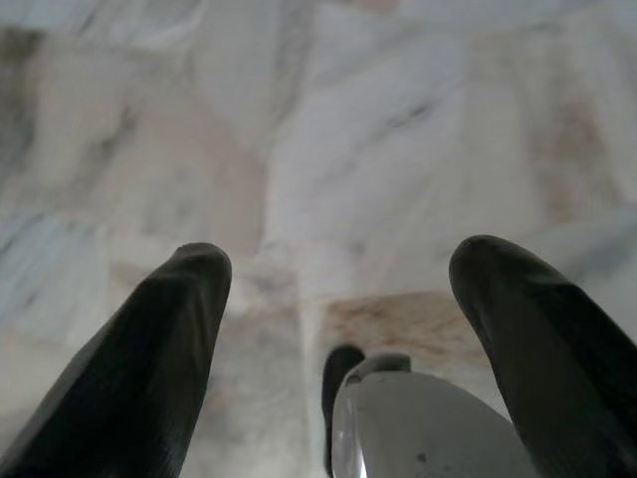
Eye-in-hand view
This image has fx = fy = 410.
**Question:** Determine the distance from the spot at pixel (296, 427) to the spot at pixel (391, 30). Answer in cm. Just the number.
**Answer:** 72.6

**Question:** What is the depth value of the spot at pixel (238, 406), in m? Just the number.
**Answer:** 0.624

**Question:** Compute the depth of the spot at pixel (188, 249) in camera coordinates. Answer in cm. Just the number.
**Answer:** 9.3

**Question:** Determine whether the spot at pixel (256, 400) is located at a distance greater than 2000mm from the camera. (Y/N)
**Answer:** N

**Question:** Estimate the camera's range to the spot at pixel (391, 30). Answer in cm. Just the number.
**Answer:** 77.0

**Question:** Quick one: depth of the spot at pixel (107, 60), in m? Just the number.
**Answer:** 0.823

